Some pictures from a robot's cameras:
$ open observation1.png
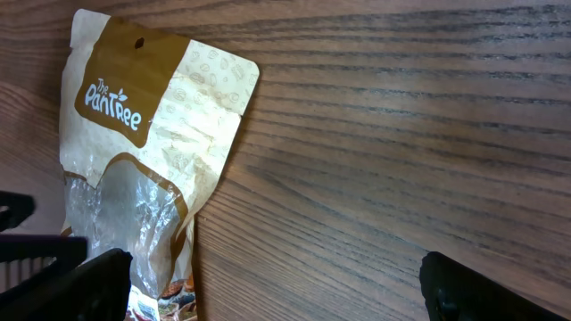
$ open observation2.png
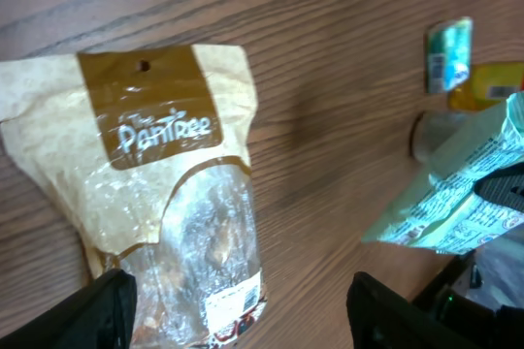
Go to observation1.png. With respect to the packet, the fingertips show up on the right side of the frame.
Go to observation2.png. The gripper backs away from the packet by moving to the left.
